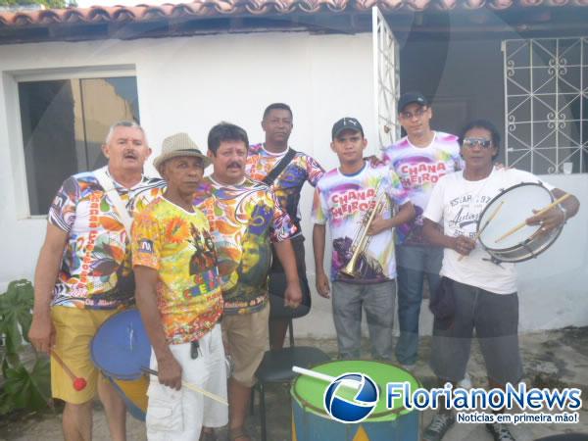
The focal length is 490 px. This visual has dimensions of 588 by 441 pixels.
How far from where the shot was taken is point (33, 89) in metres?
4.88

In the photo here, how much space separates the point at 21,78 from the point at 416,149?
390 centimetres

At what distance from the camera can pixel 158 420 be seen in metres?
2.21

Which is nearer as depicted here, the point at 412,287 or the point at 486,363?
the point at 486,363

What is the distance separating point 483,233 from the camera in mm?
2746

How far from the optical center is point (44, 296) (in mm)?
2414

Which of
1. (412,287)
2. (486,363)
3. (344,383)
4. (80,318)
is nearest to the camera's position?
(344,383)

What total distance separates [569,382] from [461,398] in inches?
45.4

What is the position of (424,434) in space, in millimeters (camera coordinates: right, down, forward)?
(794, 1299, 2982)

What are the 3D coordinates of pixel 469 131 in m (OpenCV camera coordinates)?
(1.02, -0.52, 2.86)

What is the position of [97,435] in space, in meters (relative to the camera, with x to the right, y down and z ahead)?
(-1.29, 1.42, 3.23)

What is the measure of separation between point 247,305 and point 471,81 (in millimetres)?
5779

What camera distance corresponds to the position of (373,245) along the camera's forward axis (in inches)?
127

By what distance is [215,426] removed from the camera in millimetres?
2506

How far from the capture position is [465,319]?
2.86 metres

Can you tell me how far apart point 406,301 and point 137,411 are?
2.13 meters

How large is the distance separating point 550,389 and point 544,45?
3314mm

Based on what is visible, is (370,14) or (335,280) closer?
(335,280)

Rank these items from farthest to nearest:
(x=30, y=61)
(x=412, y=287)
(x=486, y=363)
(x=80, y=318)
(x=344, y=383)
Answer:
(x=30, y=61) > (x=412, y=287) > (x=486, y=363) > (x=80, y=318) > (x=344, y=383)

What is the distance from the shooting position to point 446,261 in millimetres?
2973

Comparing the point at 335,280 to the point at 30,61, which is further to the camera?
the point at 30,61

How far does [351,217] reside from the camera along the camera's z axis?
10.5 feet

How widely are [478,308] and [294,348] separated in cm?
113
